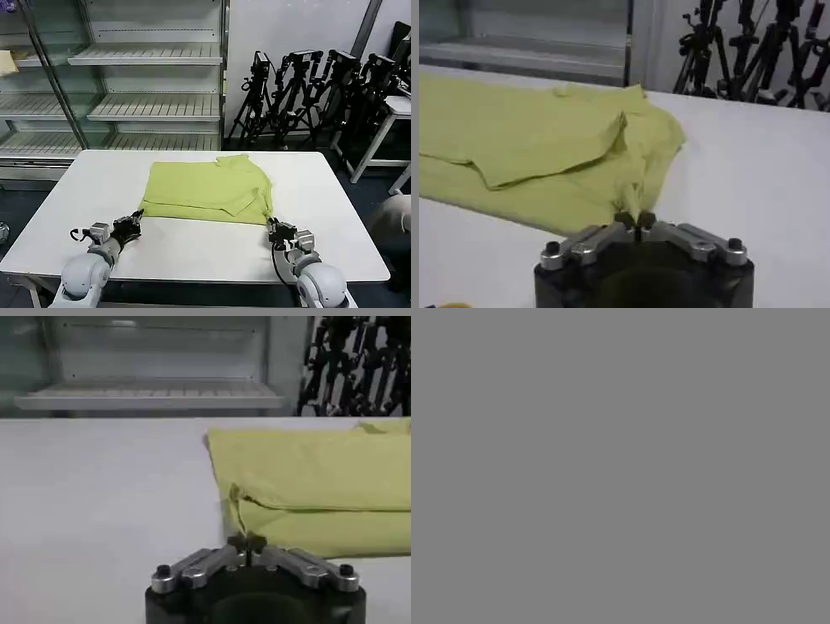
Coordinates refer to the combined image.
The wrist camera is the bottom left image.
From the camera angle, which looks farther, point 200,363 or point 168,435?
point 200,363

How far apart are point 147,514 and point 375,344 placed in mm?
1193

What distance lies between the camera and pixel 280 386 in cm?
104.6

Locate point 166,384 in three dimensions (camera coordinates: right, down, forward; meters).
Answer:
(-0.155, -0.352, 1.157)

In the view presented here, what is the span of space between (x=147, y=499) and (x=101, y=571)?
0.314ft

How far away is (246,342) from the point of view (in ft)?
4.047

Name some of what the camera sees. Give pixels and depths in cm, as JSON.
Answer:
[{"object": "T-shirt", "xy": [354, 488], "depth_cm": 29.8}]

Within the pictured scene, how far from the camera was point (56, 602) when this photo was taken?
0.606ft

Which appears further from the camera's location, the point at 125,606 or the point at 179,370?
the point at 179,370

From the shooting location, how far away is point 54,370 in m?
1.219

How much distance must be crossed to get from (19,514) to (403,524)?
357mm

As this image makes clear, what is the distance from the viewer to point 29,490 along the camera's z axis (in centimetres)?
31.1

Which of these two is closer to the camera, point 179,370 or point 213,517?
point 213,517

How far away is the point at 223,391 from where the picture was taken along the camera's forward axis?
3.523 ft

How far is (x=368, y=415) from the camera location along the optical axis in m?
1.150

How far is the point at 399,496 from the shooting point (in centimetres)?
28.1

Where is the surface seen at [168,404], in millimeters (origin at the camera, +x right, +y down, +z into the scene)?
(-123, -224, 959)

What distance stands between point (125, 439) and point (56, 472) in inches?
4.72
